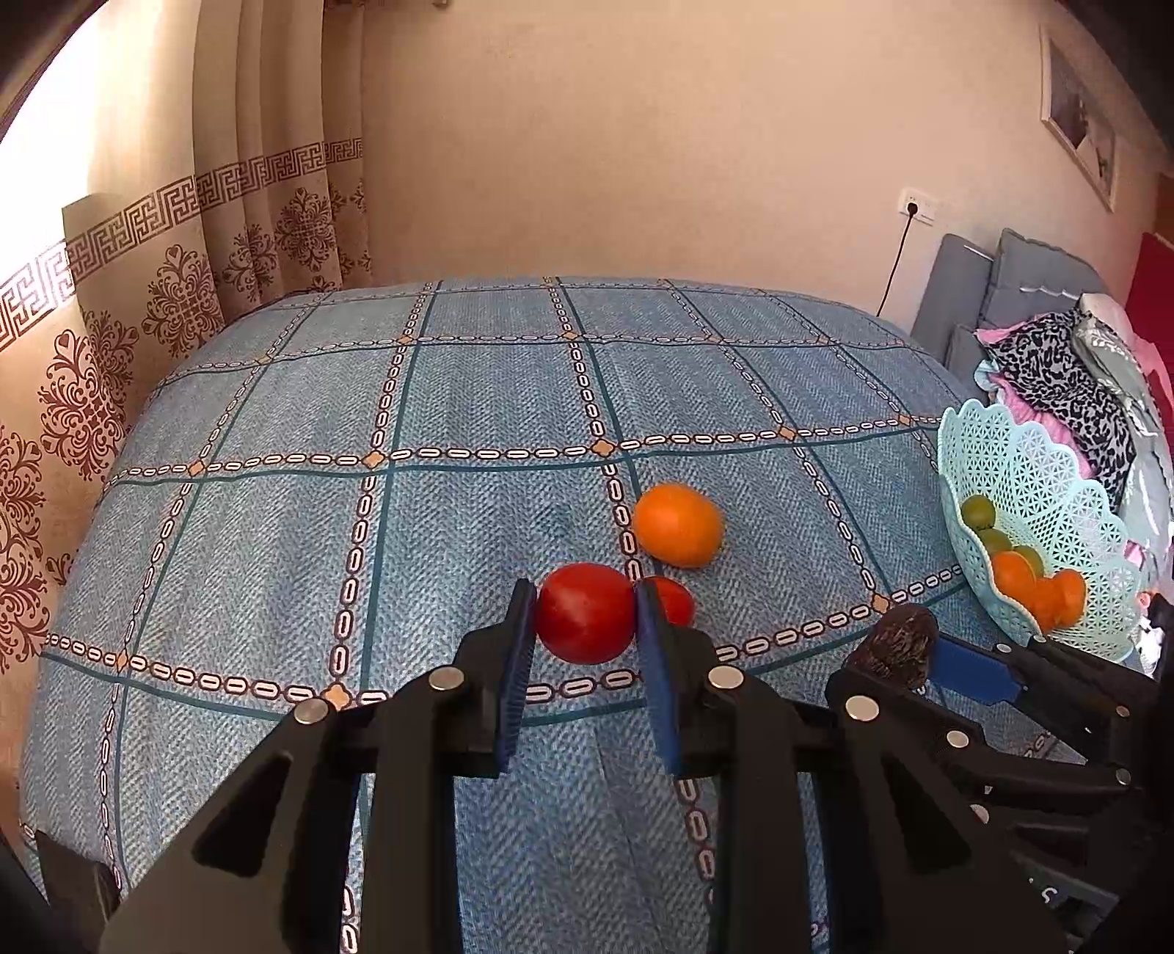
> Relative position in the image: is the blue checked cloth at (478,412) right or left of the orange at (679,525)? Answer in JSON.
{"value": "left"}
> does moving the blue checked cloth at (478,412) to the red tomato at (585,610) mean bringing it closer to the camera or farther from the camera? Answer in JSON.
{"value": "closer"}
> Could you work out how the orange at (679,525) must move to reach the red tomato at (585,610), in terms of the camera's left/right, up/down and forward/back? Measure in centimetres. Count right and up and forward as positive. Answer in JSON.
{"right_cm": -4.0, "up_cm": -1.4, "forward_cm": -7.5}
